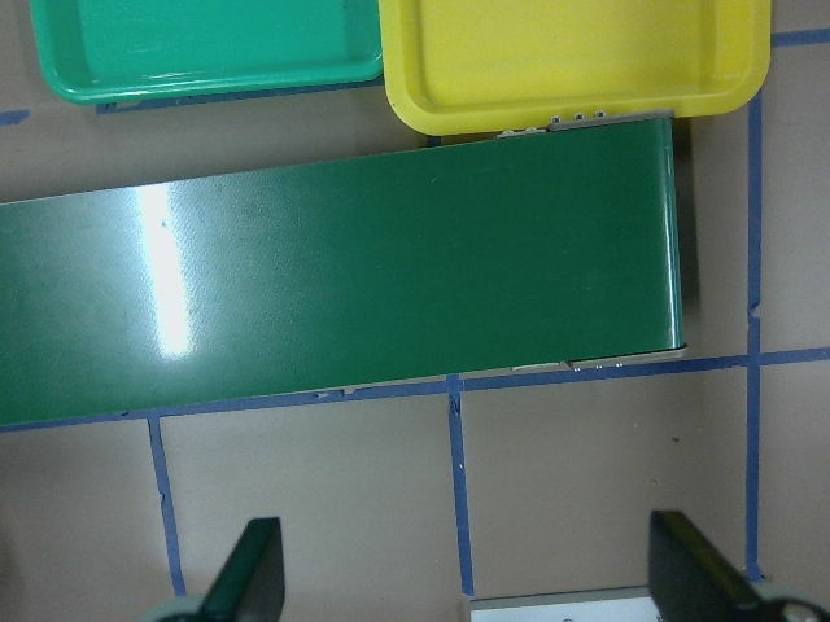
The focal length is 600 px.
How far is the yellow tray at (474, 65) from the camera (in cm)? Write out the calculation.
Physical size ≈ 26.2 cm
Edge pixels: (385, 67), (767, 67)
Apparent size = 767 − 385 = 382 px
Distance from the camera = focal length × physical size / apparent size = 600 × 26.2 / 382 = 41.2 cm
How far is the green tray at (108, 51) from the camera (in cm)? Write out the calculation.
Physical size ≈ 23.9 cm
Edge pixels: (39, 51), (380, 51)
Apparent size = 380 − 39 = 341 px
Distance from the camera = focal length × physical size / apparent size = 600 × 23.9 / 341 = 42.1 cm
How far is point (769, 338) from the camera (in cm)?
47.7
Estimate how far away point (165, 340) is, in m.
0.41
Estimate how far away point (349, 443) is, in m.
0.49
